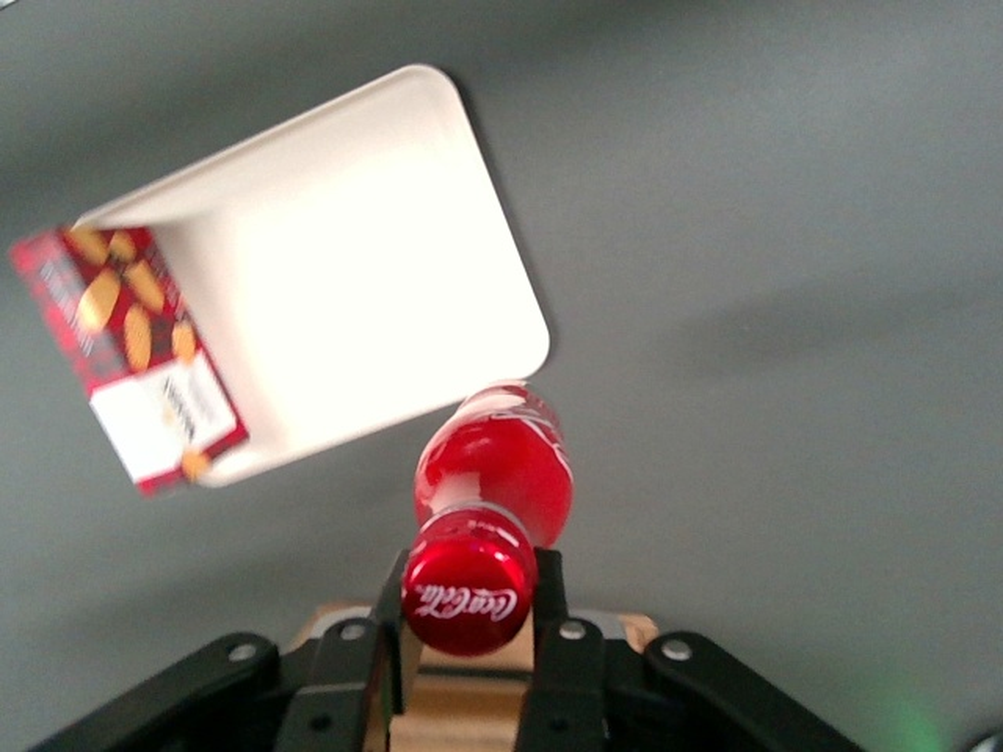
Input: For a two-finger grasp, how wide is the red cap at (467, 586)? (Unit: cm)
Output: Maybe 2.6 cm.
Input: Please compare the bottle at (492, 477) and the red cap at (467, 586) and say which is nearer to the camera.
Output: It's the red cap.
